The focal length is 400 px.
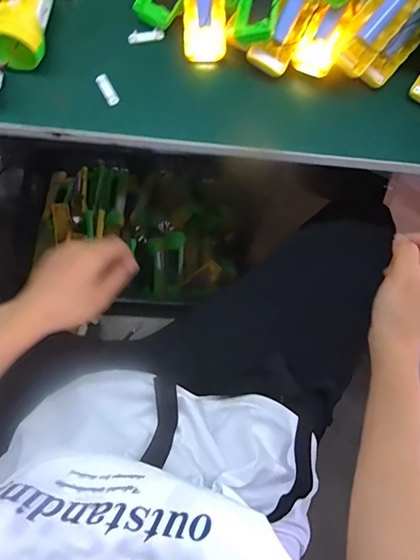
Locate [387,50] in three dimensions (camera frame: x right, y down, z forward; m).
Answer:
(0.180, -0.233, 0.383)

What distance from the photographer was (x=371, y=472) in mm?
353

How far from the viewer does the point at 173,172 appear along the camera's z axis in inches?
46.05

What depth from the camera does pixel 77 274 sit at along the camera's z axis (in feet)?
1.372

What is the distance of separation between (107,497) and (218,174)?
0.999 meters

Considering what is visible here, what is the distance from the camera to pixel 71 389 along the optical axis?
0.456 meters

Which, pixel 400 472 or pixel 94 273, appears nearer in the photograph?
pixel 400 472

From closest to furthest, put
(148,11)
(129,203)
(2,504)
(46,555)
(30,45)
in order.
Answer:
1. (46,555)
2. (2,504)
3. (30,45)
4. (148,11)
5. (129,203)

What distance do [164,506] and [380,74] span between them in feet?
1.496

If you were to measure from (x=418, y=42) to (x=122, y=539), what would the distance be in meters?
0.527

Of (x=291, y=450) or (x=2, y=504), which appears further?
(x=291, y=450)

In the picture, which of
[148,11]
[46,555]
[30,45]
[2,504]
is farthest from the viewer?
[148,11]

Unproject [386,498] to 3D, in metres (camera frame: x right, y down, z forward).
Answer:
(0.144, 0.177, 0.336)

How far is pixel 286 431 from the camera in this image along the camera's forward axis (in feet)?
1.456

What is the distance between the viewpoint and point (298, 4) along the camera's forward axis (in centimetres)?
38.9

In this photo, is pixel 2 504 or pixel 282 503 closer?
pixel 2 504

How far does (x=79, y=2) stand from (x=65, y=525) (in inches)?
20.08

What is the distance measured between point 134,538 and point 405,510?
206mm

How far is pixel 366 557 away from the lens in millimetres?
334

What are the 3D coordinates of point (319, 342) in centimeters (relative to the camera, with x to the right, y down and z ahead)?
(12.4, 7.0, 45.3)

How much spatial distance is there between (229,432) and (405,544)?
7.28 inches

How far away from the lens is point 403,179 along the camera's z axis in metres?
0.953

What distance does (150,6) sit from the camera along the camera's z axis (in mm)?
429
